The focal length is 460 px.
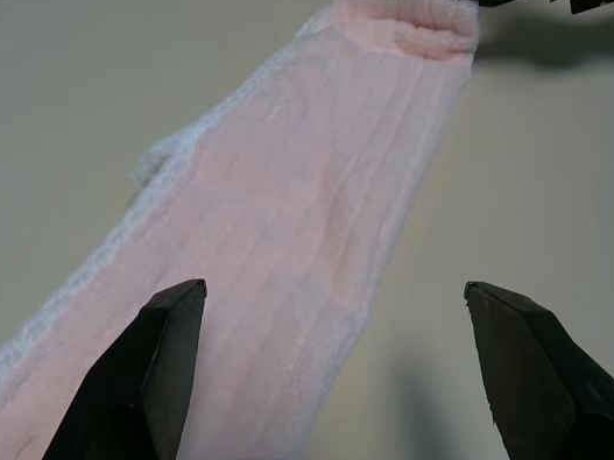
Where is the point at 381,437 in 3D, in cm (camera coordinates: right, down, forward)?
(2.3, 6.5, 14.3)

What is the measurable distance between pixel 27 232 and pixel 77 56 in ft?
0.550

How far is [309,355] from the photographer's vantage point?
0.522ft

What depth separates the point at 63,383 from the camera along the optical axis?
0.483ft

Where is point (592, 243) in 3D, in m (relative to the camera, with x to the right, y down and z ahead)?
(0.117, 0.006, 0.193)

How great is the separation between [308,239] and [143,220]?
6.7 centimetres

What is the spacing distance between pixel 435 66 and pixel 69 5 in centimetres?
30.2

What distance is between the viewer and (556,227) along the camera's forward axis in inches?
7.86

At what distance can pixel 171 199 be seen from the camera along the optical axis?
19.5 centimetres

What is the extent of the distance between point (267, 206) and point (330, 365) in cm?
7.5

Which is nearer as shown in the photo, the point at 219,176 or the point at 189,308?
the point at 189,308

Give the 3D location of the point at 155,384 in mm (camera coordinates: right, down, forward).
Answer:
(-27, 28, 80)

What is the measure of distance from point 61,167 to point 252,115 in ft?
0.338

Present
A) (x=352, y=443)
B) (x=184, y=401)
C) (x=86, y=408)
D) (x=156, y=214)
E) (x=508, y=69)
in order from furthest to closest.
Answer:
(x=508, y=69)
(x=156, y=214)
(x=352, y=443)
(x=184, y=401)
(x=86, y=408)

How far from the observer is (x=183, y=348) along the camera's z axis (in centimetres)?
10.2

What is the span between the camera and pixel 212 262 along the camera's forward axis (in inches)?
7.12

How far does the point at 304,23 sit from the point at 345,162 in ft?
0.526

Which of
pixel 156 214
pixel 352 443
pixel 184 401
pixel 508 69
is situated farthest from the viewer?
pixel 508 69

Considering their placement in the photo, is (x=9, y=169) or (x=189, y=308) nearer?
(x=189, y=308)

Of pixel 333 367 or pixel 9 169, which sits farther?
pixel 9 169

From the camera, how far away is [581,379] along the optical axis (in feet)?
0.262

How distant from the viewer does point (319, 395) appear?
152 mm

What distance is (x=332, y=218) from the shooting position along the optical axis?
198 millimetres
